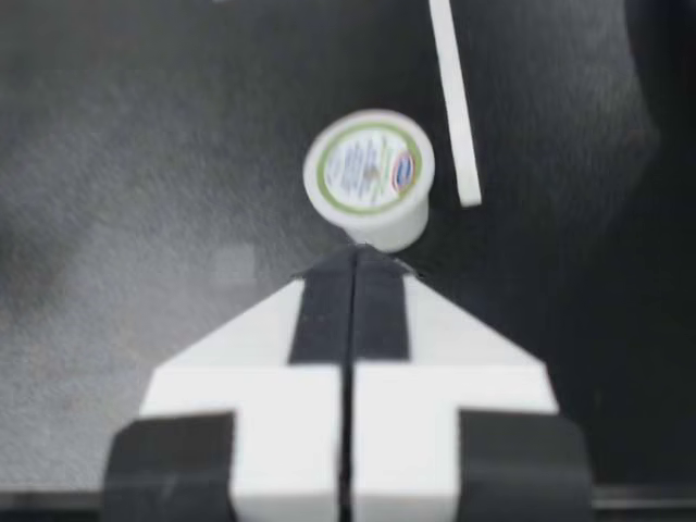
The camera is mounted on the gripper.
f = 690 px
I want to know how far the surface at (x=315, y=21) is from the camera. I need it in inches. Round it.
14
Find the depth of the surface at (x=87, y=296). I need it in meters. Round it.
0.32
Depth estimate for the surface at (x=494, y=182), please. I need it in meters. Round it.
0.30
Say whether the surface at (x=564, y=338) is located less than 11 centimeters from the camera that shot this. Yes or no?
no
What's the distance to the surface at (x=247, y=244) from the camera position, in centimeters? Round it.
31
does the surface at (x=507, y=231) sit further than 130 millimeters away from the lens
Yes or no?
yes
